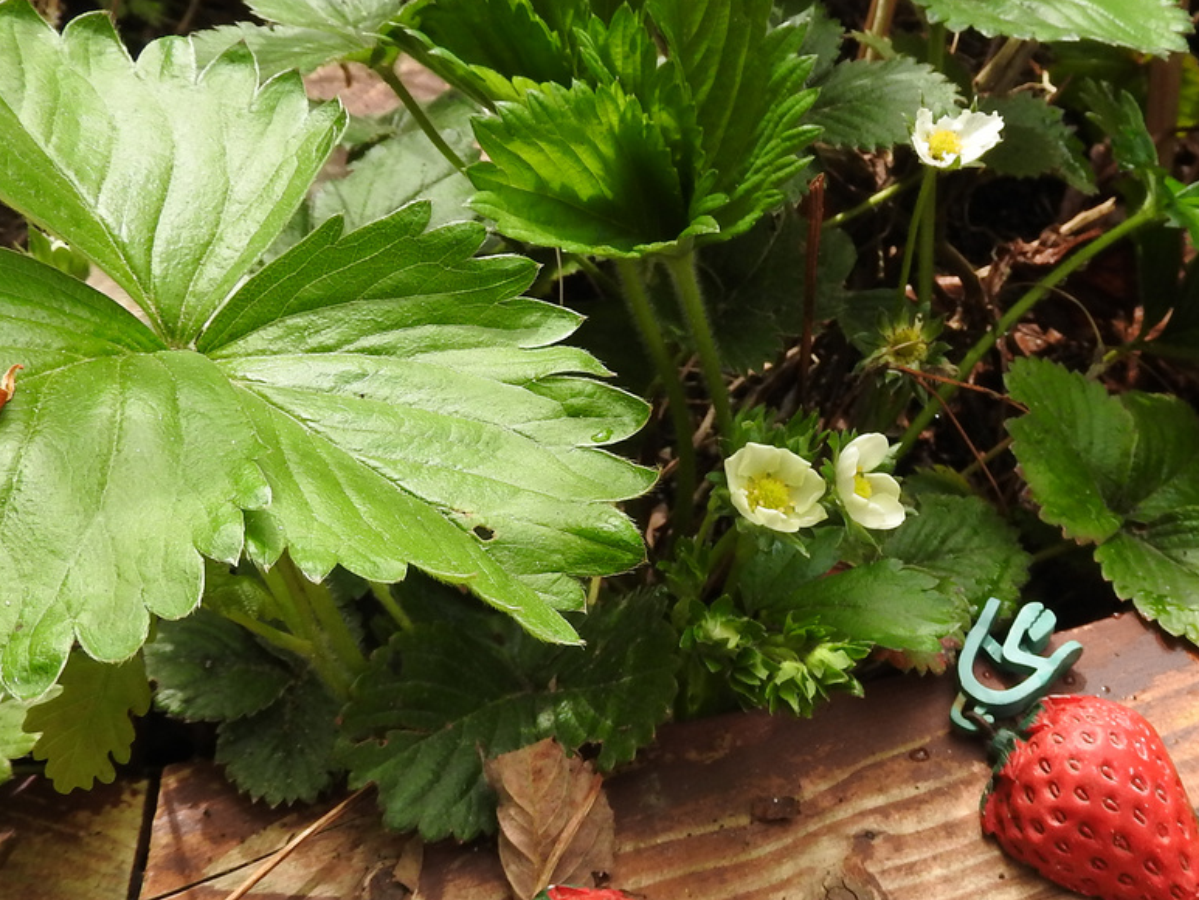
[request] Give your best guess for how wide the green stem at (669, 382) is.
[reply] 0.004m
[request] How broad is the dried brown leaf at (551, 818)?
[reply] 0.022m
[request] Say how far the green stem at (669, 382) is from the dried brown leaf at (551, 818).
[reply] 0.093m
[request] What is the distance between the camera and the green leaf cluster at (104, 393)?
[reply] 0.295m
